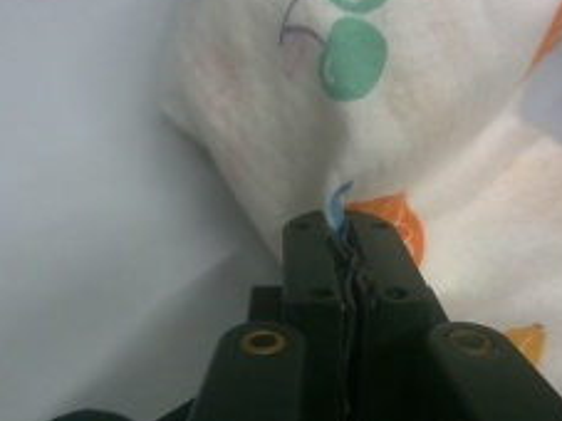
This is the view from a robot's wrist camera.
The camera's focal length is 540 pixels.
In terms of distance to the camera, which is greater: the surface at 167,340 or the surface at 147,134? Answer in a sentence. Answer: Between the surface at 167,340 and the surface at 147,134, the one lying at greater depth is the surface at 147,134.
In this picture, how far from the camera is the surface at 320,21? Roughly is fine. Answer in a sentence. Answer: Relative to the camera, the surface at 320,21 sits at a depth of 0.11 m.
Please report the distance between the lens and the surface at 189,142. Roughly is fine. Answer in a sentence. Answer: From where the picture was taken, the surface at 189,142 is about 0.14 m away.
